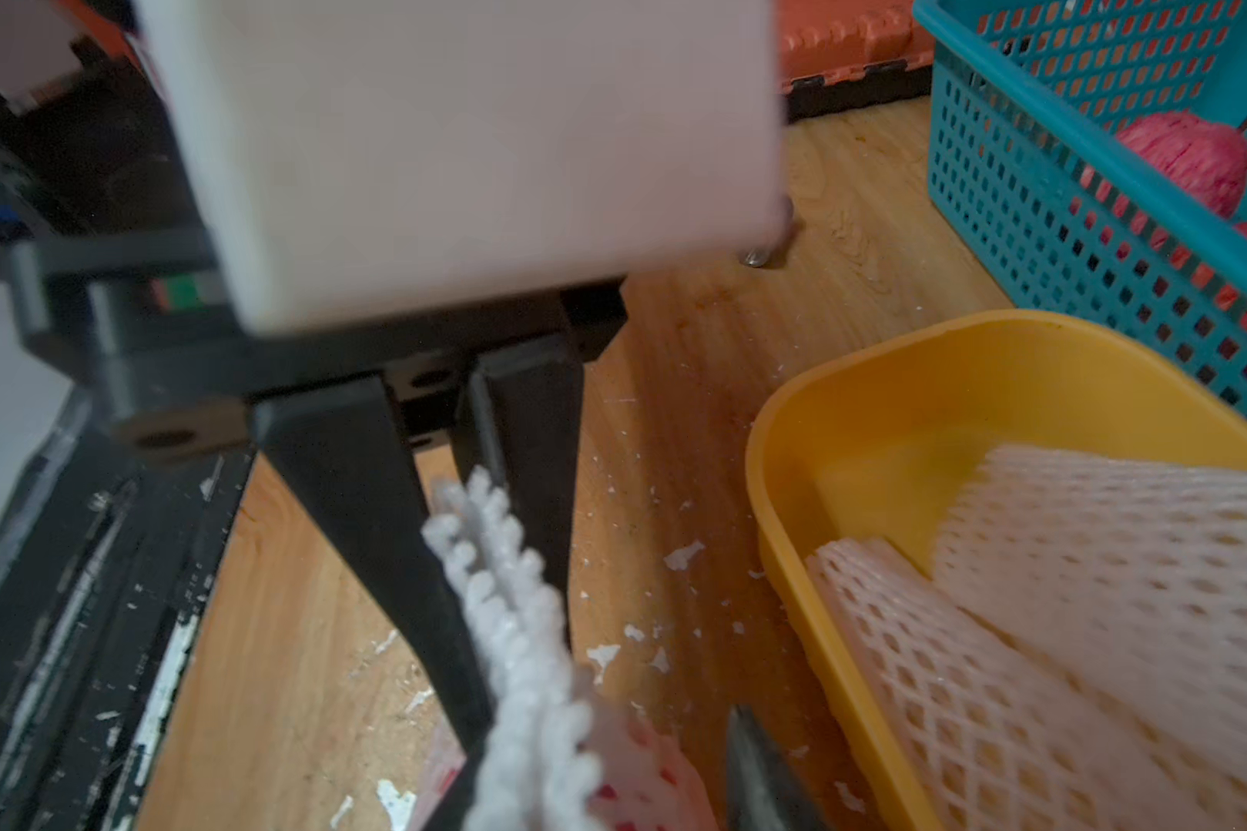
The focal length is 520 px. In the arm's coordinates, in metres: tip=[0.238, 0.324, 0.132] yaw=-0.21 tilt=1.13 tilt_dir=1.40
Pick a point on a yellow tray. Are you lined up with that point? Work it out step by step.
Yellow tray: pixel (868, 443)
Spot straight below the gripper: (650, 805)
Gap right in the picture ~ 0.107 m
Gap up in the picture ~ 0.132 m
Picture right, in the arm's axes = (cos(yaw), sin(yaw)) = (cos(-0.21), sin(-0.21)) = (0.978, -0.208)
Picture up, in the arm's axes = (-sin(yaw), cos(yaw)) = (0.208, 0.978)
Move = gap right * picture right + gap up * picture up = 0.107 * (0.978, -0.208) + 0.132 * (0.208, 0.978) = (0.132, 0.107) m
Target = tip + move = (0.238, 0.324) + (0.132, 0.107) = (0.370, 0.431) m
Length of the move = sqrt(0.132**2 + 0.107**2) = 0.170 m
Lined up (within 0.02 m)? 0.170 >= 0.02, so no
